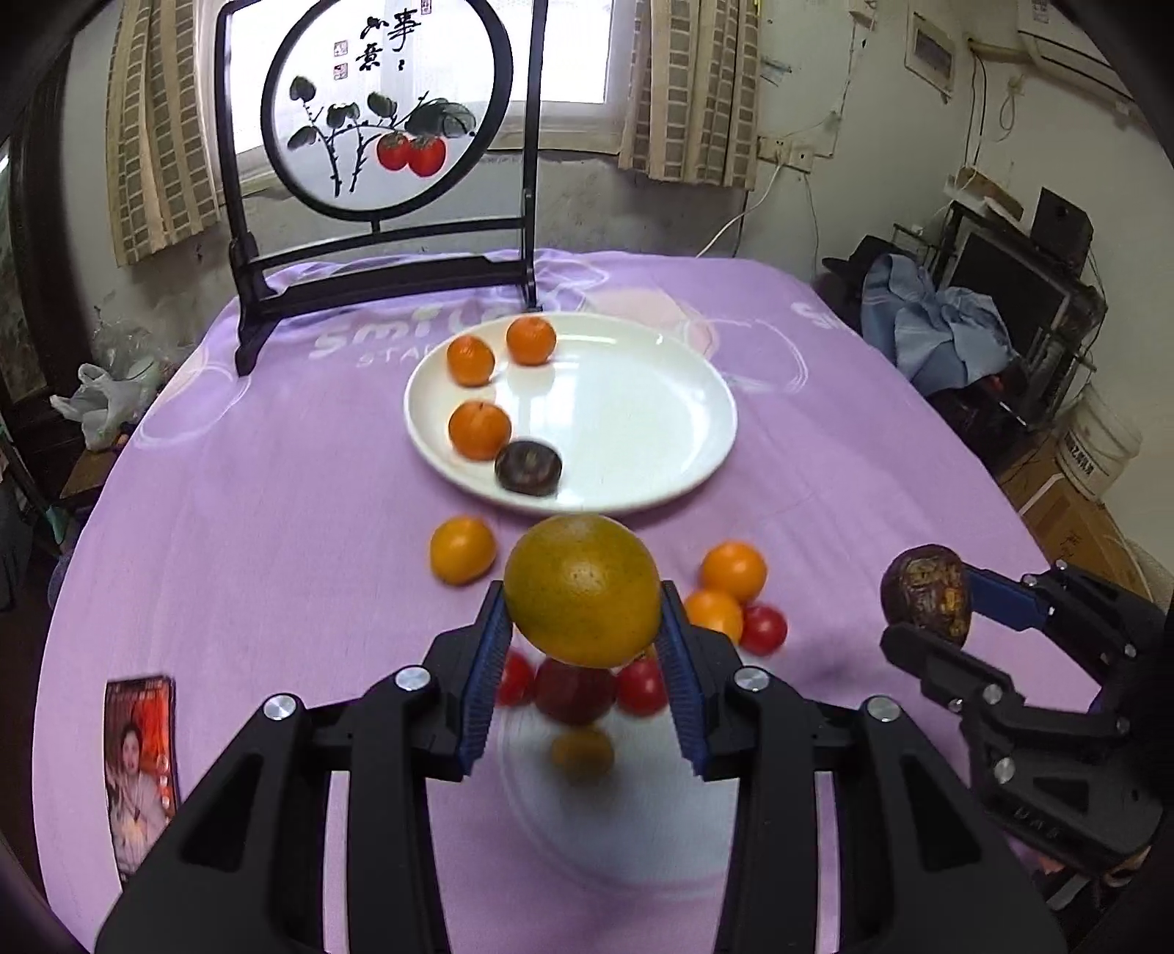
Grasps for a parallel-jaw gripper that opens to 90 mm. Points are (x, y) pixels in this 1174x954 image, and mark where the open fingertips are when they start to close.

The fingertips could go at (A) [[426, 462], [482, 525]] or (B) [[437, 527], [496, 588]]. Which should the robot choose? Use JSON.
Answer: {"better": "B", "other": "finger_hits_object"}

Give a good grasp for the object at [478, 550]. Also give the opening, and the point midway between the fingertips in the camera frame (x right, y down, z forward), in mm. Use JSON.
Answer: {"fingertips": [[432, 520], [501, 599]], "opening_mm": 71, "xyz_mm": [-68, 43, 256]}

